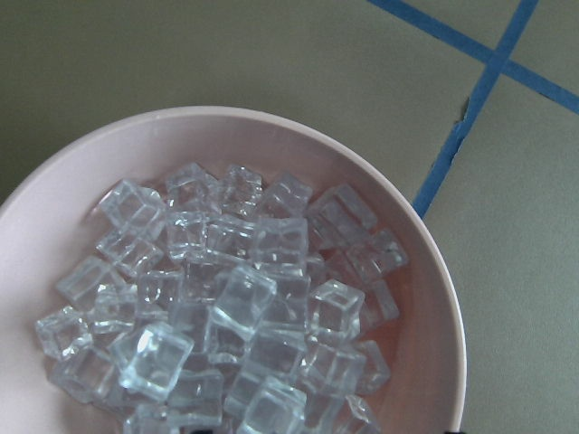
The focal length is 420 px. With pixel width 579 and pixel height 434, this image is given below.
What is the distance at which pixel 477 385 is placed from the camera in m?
0.26

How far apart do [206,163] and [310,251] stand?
0.228ft

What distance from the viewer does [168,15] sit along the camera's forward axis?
10.46 inches

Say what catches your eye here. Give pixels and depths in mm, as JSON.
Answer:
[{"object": "ice", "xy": [226, 297], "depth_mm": 179}]

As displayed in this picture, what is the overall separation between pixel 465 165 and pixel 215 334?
0.602 ft

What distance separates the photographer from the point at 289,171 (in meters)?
0.21

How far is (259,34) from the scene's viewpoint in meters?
0.27

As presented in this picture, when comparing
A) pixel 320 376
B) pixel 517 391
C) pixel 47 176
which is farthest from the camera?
pixel 517 391

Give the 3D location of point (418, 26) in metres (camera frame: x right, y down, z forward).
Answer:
(0.081, -0.120, 0.266)

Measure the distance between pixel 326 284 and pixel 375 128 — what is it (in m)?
0.11

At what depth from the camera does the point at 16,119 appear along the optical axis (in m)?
0.26

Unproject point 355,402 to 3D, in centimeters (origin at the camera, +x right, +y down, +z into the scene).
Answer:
(3.2, 9.3, 20.7)

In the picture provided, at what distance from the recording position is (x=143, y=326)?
20.1 cm

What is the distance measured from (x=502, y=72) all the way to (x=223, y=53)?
0.18 m

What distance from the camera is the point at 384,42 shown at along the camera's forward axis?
0.871ft

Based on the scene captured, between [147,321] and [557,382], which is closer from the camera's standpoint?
[147,321]

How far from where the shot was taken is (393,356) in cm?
21.4

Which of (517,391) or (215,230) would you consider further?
(517,391)
